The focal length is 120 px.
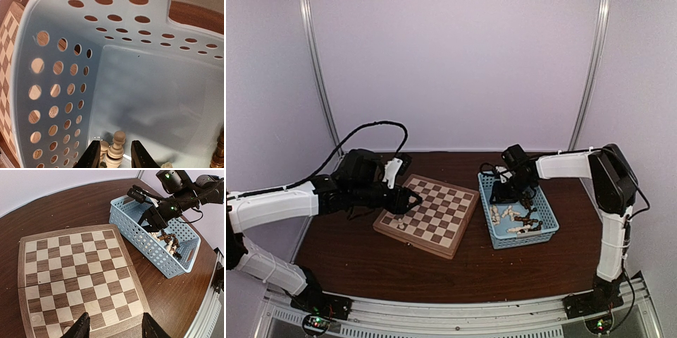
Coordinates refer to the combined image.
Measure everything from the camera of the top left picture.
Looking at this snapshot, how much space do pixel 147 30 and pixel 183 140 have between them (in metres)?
0.100

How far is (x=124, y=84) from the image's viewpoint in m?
0.107

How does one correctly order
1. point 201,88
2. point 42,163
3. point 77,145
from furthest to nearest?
point 77,145 > point 201,88 > point 42,163

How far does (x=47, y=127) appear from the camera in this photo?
0.068 m

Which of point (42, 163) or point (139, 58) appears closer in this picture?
point (42, 163)

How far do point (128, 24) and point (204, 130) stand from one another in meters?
0.112

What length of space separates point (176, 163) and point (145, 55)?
11.4 centimetres

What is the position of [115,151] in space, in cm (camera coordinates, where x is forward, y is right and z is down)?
(9.9, 0.2, 6.4)

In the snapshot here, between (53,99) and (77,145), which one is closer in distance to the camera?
(53,99)

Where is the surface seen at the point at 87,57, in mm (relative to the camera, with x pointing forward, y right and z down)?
(92, -21, -21)

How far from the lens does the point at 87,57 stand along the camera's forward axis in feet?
0.304

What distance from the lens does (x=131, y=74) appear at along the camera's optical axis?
105 mm

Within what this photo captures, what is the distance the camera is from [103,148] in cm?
10.5

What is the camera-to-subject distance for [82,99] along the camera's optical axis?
0.331 feet

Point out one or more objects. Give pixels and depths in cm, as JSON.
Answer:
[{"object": "cream pawn", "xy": [115, 152], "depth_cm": 9.9}, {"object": "basket", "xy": [52, 63], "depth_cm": 6.3}]

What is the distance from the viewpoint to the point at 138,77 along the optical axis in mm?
103

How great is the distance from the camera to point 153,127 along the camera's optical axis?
0.100 meters

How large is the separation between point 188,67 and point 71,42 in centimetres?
9.5
